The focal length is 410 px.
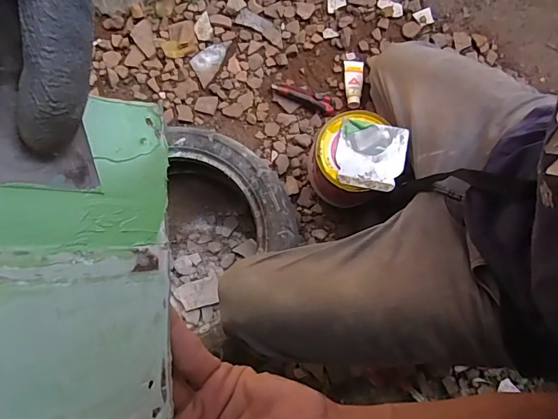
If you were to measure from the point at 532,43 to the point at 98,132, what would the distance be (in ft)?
3.385

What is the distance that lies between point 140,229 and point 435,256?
0.452 meters

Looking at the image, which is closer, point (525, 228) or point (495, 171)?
point (525, 228)

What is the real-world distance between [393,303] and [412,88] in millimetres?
407

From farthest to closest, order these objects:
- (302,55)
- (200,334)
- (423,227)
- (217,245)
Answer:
(302,55), (217,245), (200,334), (423,227)

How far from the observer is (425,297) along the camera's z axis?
20.62 inches

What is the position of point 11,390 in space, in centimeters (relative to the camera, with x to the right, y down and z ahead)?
(-10.2, 6.9, 15.8)

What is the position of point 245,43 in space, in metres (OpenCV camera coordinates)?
(-0.079, -0.384, 0.949)

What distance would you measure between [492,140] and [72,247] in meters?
0.599

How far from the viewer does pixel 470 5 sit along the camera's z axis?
94.2 cm

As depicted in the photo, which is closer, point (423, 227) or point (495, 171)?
point (495, 171)

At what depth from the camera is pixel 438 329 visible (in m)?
0.511

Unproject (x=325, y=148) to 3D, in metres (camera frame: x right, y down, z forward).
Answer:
(0.083, -0.108, 0.724)

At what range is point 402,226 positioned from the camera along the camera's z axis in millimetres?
597

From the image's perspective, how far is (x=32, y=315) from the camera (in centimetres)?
16.8

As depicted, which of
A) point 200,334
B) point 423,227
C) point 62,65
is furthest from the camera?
point 200,334

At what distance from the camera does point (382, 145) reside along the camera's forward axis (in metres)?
0.717

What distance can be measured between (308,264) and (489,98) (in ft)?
1.267

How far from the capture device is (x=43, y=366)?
0.544 feet

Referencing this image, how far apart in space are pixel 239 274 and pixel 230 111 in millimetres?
458

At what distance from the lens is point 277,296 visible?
556mm

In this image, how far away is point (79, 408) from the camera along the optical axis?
0.570 ft
